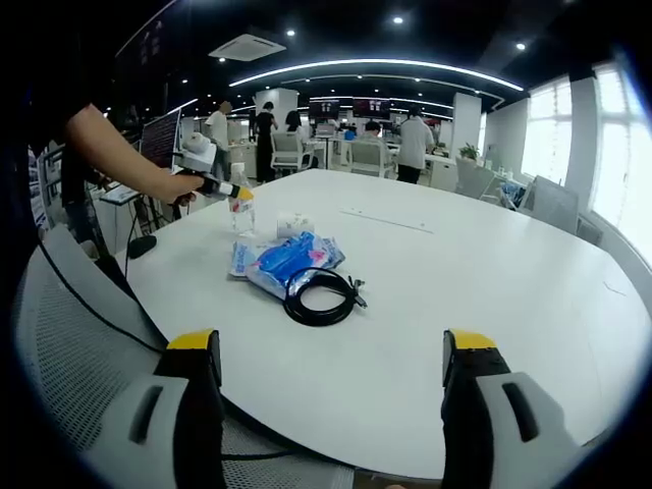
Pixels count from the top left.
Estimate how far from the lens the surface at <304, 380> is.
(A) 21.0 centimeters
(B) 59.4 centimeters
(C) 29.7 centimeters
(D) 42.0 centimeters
(A) 21.0 centimeters

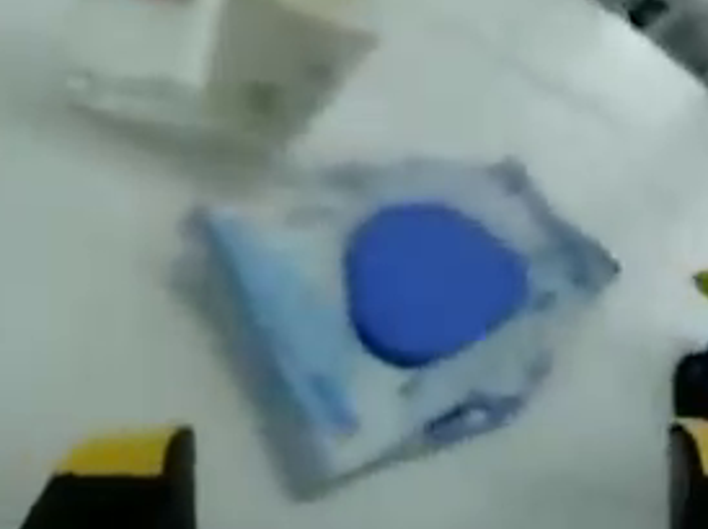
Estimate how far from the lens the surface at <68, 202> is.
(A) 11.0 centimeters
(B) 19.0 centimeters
(B) 19.0 centimeters

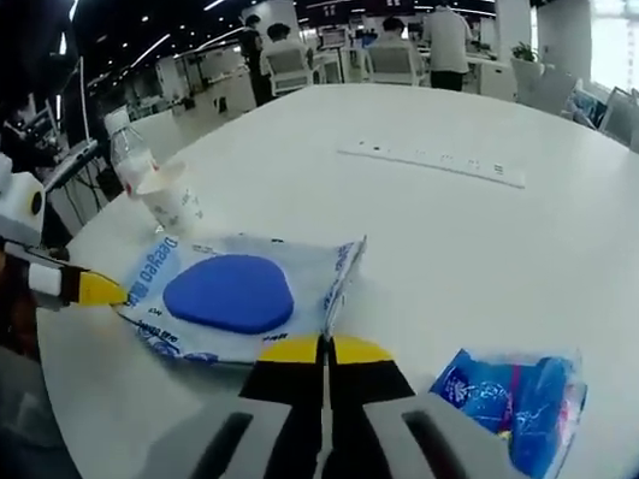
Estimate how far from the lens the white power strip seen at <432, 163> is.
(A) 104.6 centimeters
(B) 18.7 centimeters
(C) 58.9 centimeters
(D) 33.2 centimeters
(D) 33.2 centimeters

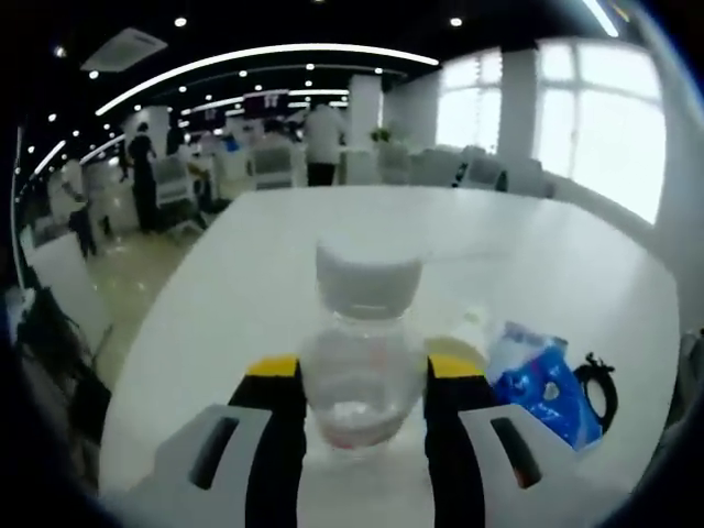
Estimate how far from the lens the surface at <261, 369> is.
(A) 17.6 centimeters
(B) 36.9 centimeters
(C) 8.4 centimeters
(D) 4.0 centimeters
(C) 8.4 centimeters

